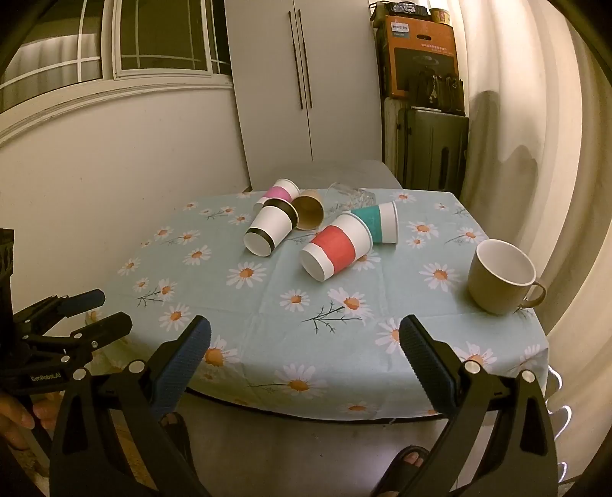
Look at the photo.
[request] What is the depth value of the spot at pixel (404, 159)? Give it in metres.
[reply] The camera is 1.096 m from the spot at pixel (404, 159).
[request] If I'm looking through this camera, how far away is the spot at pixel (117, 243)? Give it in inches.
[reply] About 25.3 in from the camera.
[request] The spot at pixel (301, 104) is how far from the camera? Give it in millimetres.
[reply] 1333 mm, roughly.
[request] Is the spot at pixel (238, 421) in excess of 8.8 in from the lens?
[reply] Yes
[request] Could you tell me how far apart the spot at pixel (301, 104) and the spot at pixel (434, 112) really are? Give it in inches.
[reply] Around 34.4 in, point to point.
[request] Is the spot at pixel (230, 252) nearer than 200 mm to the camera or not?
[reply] No
